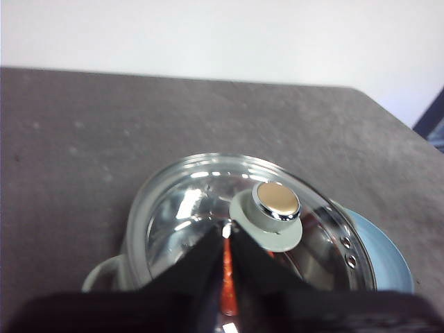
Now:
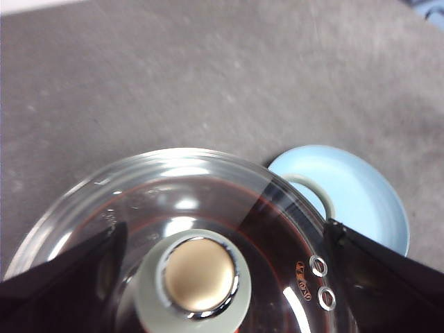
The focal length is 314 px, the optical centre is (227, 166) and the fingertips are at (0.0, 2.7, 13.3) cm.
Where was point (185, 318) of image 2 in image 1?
[269, 215]
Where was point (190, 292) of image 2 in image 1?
[273, 204]
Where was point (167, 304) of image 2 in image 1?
[259, 206]
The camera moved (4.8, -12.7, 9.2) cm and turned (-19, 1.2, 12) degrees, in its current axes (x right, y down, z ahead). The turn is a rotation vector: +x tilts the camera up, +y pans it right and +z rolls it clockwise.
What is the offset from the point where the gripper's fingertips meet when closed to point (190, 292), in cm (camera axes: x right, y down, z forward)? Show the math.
Match in image 1: (273, 204)
Lens distortion: small
Corrected for the turn = (273, 204) rotated by (19, -1.2, -12) degrees = (263, 89)
Shift in y = 89 − 292 = -203 px
Pixels from centre = 89 − 166 = -77 px
Depth = (focal length × move down − pixels from centre × move ahead) ÷ shift = (314 × (-12.7) − (-77) × 9.2) ÷ (-203) = (-3987.8 − (-708.4)) ÷ (-203) = -3279.4 ÷ (-203) = 16.2 cm
Right of the camera = (x − centre x) × depth ÷ focal length = (190 − 227) × 16.2 ÷ 314 = -1.9 cm
Down from the camera = (y − centre y) × depth ÷ focal length = (292 − 166) × 16.2 ÷ 314 = 6.5 cm
From the fingertips = (right, down, depth) − fingertips = (-1.9, 6.5, 16.2) − (0.0, 2.7, 13.3) = (-1.9, 3.8, 2.9) cm
Would the fingertips close on that exact spot? no
